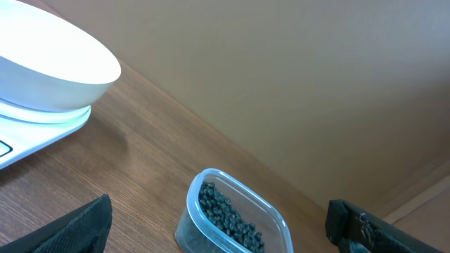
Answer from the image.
gripper-frame vertical shift to the scale near column 60, row 67: 1.0 cm up
the scale near column 60, row 67 left-right offset: 24.5 cm left
depth reading for the scale near column 60, row 67: 33.8 cm
